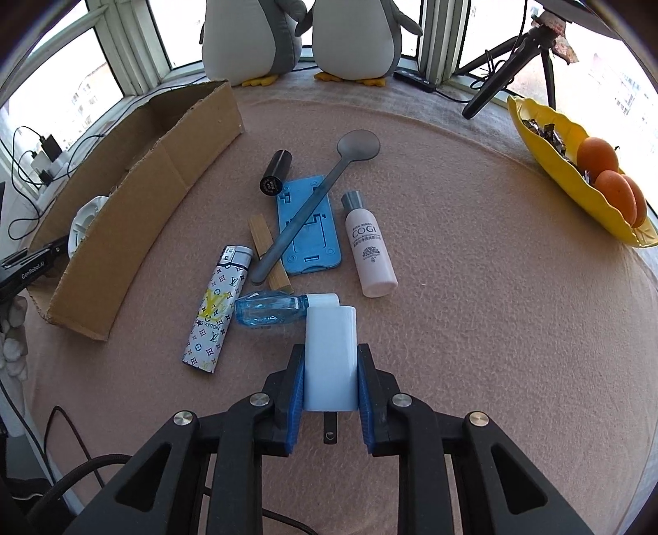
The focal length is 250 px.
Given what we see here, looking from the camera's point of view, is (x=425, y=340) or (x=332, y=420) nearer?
(x=332, y=420)

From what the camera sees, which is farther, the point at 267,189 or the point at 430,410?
the point at 267,189

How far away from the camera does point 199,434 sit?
0.062 meters

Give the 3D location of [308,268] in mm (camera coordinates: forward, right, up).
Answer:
(155, -13, 11)

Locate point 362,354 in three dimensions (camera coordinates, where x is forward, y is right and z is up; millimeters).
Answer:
(108, 14, -30)

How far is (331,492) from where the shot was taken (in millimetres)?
105

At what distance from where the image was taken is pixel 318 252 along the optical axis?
15.7cm

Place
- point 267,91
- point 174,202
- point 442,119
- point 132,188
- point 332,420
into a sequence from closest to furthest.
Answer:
point 332,420
point 132,188
point 174,202
point 442,119
point 267,91

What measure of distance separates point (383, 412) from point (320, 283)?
0.094 metres

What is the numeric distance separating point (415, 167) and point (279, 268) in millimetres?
144

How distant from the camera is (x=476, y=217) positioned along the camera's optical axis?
0.169m

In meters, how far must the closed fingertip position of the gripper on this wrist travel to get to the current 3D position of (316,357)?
0.027

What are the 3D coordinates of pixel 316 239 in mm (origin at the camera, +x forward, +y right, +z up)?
(161, -9, 30)

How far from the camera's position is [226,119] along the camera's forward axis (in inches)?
7.55

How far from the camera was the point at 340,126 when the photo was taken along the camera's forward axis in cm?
22.0

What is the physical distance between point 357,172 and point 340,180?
0.056ft

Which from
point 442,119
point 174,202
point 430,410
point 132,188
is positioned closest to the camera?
point 430,410

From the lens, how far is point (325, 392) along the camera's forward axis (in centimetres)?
9.6

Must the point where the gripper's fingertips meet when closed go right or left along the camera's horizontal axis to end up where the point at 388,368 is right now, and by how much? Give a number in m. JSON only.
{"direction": "right", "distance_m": 0.030}

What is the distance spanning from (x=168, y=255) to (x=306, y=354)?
0.143 metres

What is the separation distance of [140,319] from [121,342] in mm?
27

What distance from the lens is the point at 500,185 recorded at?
184 mm

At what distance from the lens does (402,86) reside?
0.271 meters

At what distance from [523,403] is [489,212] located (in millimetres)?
146

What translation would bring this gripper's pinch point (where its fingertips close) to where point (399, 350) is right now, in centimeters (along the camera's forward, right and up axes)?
(0.6, 3.8, 0.1)

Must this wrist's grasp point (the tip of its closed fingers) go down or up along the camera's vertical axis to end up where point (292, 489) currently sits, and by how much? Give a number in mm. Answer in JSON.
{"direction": "down", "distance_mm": 75}

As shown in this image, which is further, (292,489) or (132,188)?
(132,188)
